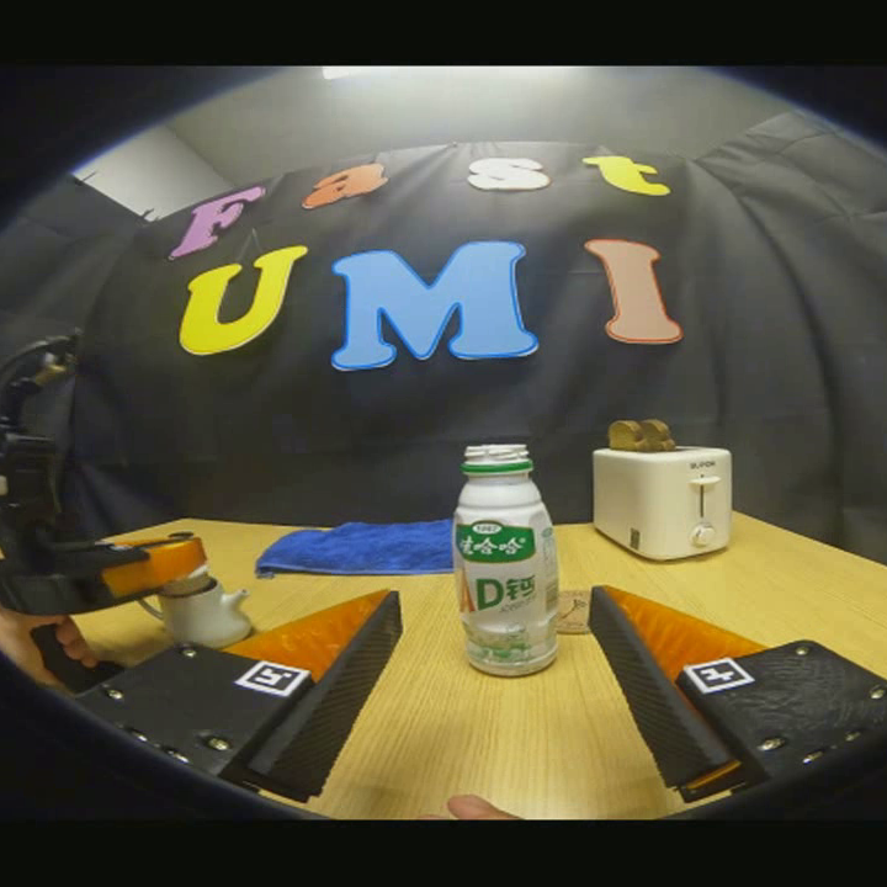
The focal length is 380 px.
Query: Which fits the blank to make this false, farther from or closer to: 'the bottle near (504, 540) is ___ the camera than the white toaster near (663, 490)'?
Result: farther from
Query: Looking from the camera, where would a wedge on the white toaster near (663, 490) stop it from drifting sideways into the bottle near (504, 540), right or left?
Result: left
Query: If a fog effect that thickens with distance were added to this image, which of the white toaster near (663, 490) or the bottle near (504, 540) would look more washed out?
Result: the white toaster
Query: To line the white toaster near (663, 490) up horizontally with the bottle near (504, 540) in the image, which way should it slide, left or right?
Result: left
